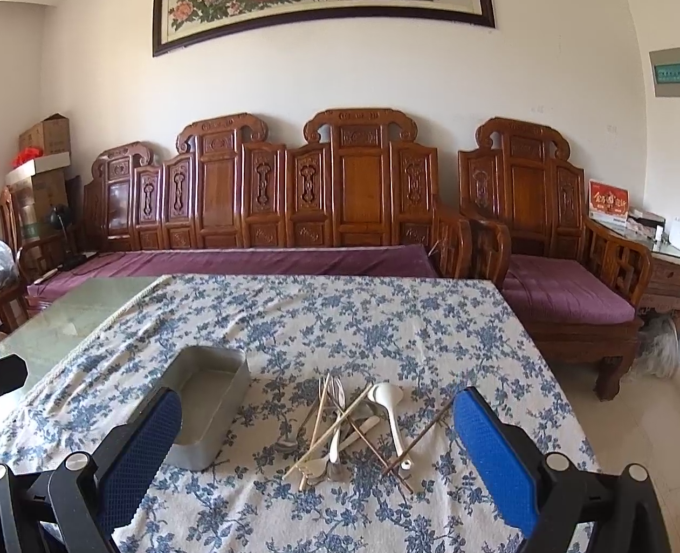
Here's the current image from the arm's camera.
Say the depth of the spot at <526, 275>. About 112.1 cm
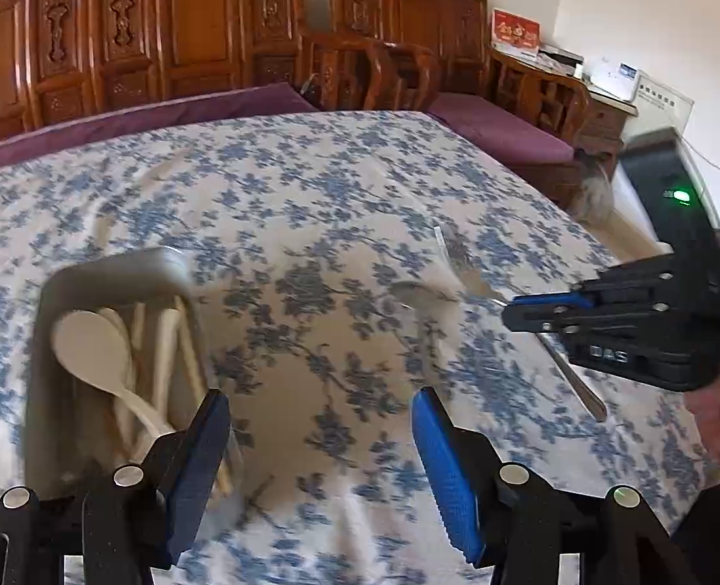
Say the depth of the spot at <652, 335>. About 14.4 cm
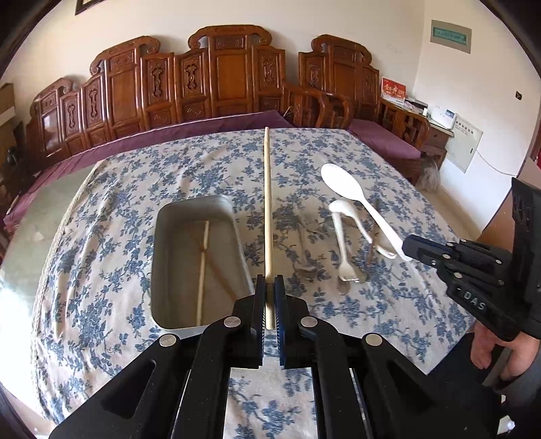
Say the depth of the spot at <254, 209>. About 39.3 cm
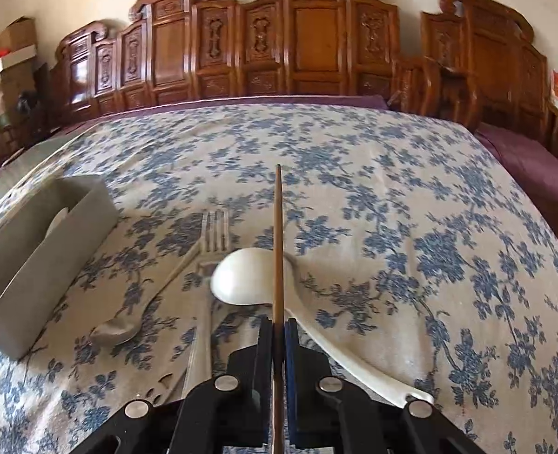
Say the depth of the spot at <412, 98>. About 75.5 cm
